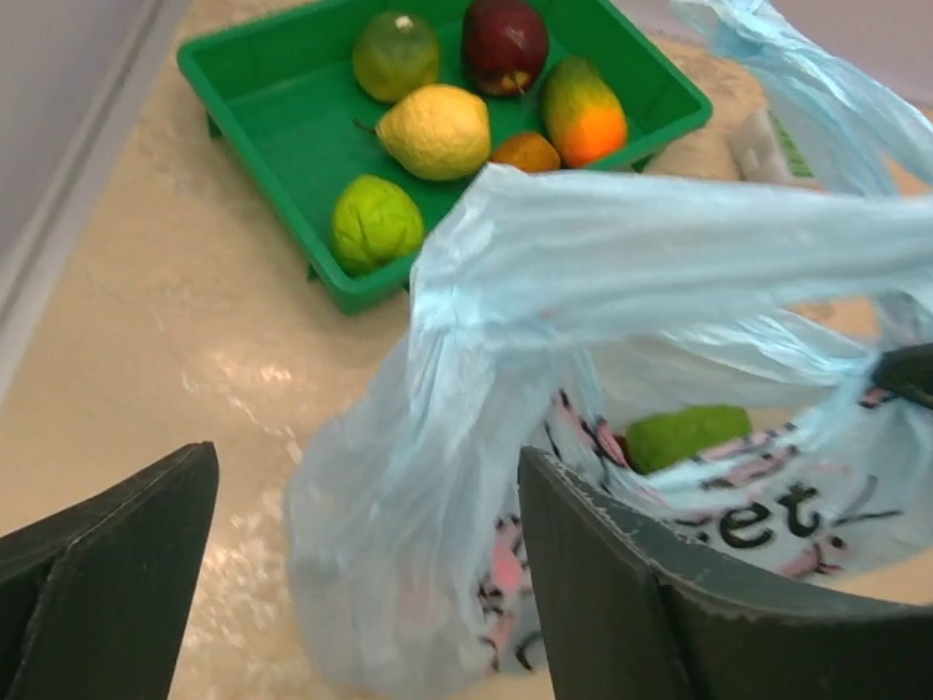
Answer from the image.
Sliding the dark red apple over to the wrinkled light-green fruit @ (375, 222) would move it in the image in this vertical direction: down.
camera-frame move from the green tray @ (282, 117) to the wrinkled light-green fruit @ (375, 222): 81 millimeters to the right, 109 millimeters down and 102 millimeters back
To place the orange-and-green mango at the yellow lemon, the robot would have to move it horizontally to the left in the image.
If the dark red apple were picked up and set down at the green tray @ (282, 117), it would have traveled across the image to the left.
